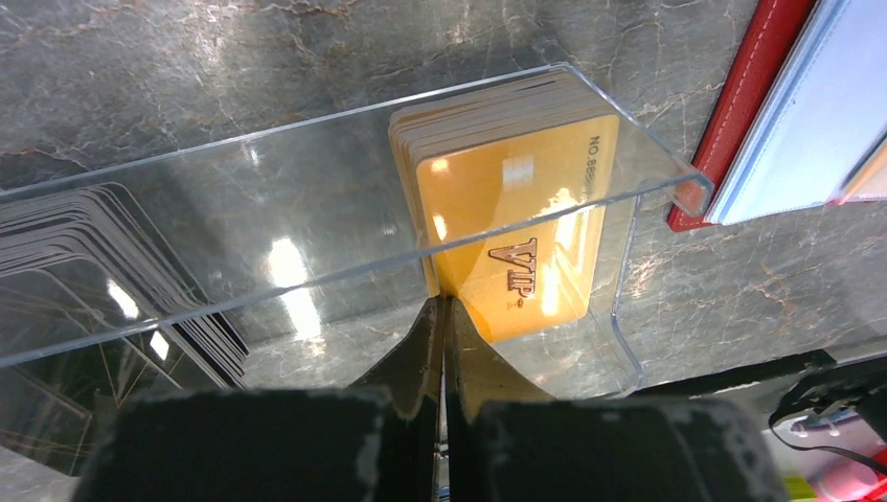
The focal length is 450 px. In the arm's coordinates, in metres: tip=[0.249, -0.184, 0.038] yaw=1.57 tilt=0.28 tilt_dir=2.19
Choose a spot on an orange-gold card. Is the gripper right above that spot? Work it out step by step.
Orange-gold card: at (519, 276)
Spot straight below the gripper: (426, 249)
Gap right in the image ≈ 0.024 m
Gap up in the image ≈ 0.012 m (measured parallel to the ground, though from here the point appears below the landing spot)
Image right, in the arm's axes = (cos(yaw), sin(yaw)) = (cos(1.57), sin(1.57)) = (0.001, 1.000)
Image up, in the arm's axes = (-sin(yaw), cos(yaw)) = (-1.000, 0.001)
Move = gap right × image right + gap up × image up = 0.024 × (0.001, 1.000) + 0.012 × (-1.000, 0.001) = (-0.012, 0.024) m
New position = tip + move = (0.249, -0.184) + (-0.012, 0.024) = (0.237, -0.160) m
Length of the move = √((-0.012)² + 0.024²) = 0.027 m
Lined up (within 0.02 m)? 0.027 ≥ 0.02, so no
